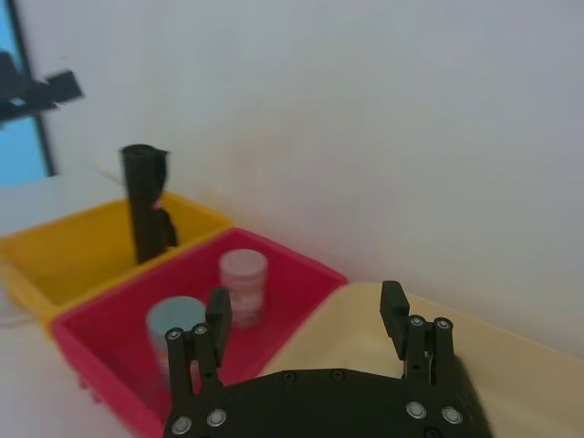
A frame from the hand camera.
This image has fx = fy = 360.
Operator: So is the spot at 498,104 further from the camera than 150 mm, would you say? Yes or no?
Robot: yes
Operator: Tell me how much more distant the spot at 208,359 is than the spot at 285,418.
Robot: ~40 mm
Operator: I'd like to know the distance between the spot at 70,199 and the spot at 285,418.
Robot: ~681 mm
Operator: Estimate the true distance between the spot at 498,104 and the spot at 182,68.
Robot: ~414 mm
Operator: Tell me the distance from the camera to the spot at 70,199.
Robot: ~642 mm
